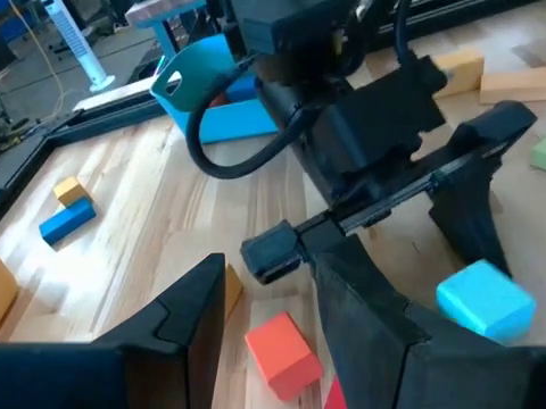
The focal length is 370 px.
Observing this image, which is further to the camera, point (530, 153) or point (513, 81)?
point (513, 81)

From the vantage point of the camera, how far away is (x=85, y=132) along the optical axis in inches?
22.27

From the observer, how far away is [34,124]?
10.900ft

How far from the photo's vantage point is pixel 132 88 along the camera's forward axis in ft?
2.201

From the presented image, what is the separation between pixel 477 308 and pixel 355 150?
0.330 feet

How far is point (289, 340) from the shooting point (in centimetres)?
20.0

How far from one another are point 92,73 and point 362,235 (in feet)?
13.302

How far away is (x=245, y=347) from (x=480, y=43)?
40.7 cm

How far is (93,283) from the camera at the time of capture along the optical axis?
0.320 metres

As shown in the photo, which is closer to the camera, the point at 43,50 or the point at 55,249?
the point at 55,249

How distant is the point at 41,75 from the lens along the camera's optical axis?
4488 millimetres

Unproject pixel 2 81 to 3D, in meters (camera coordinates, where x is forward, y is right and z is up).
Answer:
(4.648, -3.643, 1.669)

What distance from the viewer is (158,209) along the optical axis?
0.373 meters

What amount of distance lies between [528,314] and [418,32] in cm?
39.0

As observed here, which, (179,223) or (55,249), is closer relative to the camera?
(179,223)

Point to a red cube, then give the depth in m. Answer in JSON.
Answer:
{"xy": [281, 349], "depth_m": 0.197}

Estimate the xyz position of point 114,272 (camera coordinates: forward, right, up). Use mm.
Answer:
(323, -144, -62)

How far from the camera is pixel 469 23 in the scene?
18.25 inches
